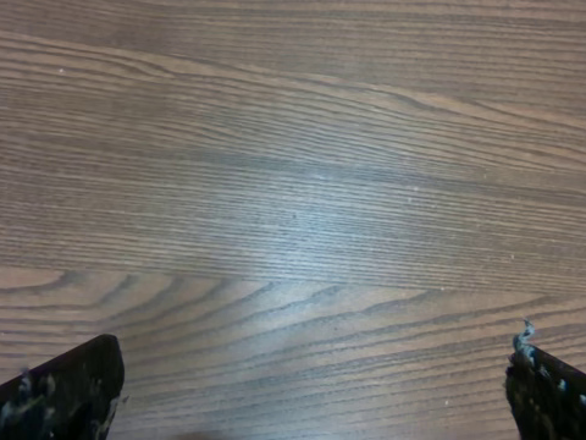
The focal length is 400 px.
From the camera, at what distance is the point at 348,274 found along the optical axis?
0.291 meters

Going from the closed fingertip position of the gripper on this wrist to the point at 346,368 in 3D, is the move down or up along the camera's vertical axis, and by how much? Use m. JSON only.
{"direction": "down", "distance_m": 0.072}

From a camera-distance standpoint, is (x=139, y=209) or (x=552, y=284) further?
(x=552, y=284)

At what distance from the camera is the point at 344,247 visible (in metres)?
0.294

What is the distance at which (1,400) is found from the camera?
0.066m

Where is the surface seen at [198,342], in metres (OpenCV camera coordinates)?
(-0.063, 0.082, 0.270)

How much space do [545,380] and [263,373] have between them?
219 mm

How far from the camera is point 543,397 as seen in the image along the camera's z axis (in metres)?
0.078

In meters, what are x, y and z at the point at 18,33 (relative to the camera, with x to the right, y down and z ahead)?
(-0.190, -0.130, 0.289)

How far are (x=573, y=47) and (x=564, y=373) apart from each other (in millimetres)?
403

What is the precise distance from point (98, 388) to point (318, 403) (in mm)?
214

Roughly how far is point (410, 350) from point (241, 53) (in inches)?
10.18

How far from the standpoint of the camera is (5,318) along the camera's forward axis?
0.846 ft

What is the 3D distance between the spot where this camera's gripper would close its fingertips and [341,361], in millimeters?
198

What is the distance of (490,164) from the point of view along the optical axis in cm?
32.1

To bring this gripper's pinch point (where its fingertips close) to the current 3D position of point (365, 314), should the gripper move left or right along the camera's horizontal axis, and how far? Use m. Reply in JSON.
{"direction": "right", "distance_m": 0.047}

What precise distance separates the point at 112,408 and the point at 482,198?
11.91 inches

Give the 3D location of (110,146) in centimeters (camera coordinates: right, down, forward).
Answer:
(-12.6, -5.1, 28.4)

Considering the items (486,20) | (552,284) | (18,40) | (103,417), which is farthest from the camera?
(486,20)

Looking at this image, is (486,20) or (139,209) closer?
(139,209)

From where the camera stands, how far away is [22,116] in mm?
280

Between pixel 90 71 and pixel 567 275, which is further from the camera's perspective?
pixel 567 275

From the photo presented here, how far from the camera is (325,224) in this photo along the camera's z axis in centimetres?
29.5

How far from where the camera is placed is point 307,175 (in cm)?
29.9

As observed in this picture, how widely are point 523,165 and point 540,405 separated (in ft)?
0.980

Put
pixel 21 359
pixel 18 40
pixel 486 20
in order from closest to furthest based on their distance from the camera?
pixel 21 359, pixel 18 40, pixel 486 20

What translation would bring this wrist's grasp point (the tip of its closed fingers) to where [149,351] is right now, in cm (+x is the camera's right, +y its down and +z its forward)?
(-9.9, 5.2, 17.0)
